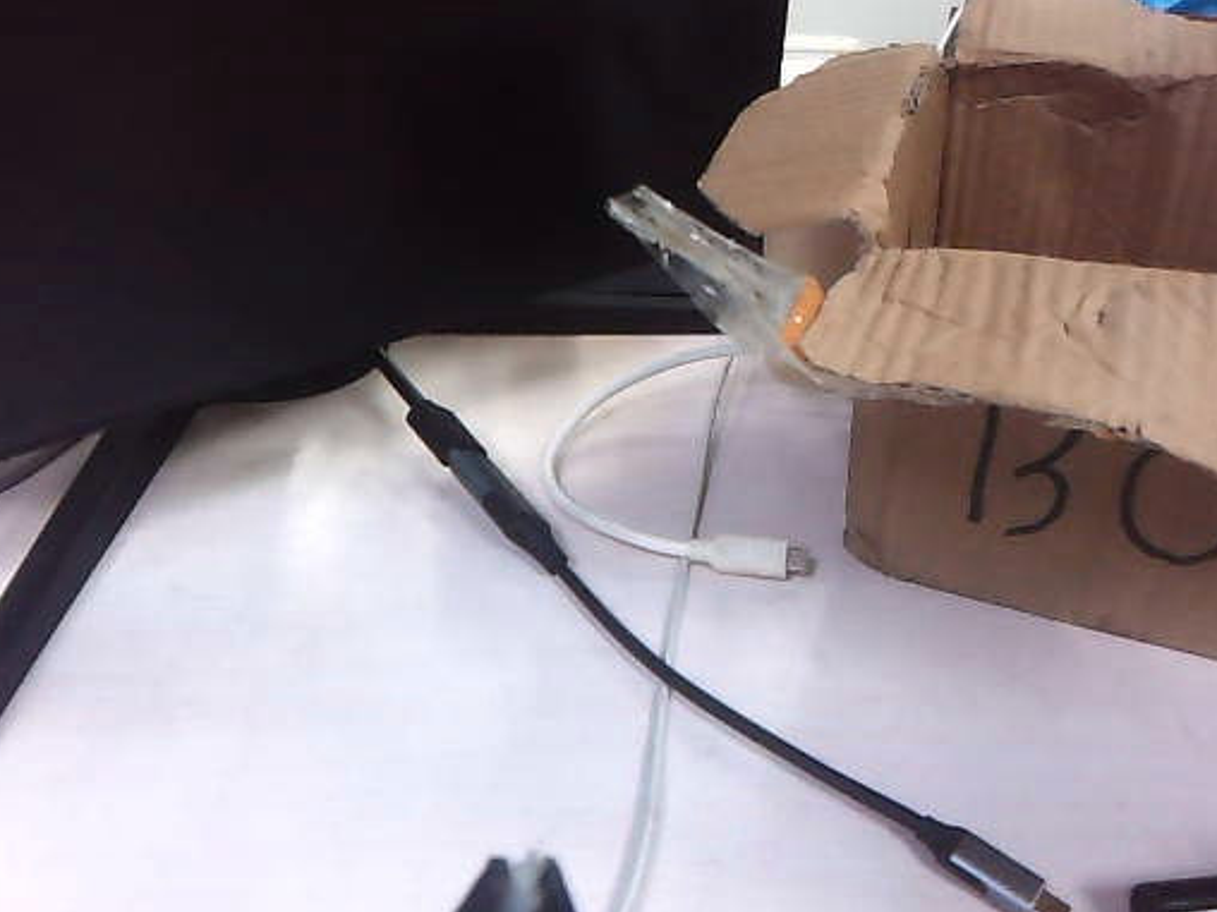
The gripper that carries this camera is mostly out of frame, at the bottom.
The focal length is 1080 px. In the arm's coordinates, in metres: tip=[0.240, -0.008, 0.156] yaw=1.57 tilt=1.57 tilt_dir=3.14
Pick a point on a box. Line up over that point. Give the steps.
Box: pixel (1117, 360)
Spot straight below the gripper: below the image
Error right in the image: about 0.113 m
Error up in the image: about 0.151 m
Image right, in the arm's axes = (cos(yaw), sin(yaw)) = (cos(1.57), sin(1.57)) = (0.001, 1.000)
Image up, in the arm's axes = (-sin(yaw), cos(yaw)) = (-1.000, 0.001)
Move = error right * image right + error up * image up = 0.113 * (0.001, 1.000) + 0.151 * (-1.000, 0.001) = (-0.151, 0.113) m
Goal = tip + move = (0.240, -0.008) + (-0.151, 0.113) = (0.089, 0.105) m
Distance to move = sqrt((-0.151)^2 + 0.113^2) = 0.189 m
Lined up already (within 0.02 m)? 0.189 >= 0.02, so no
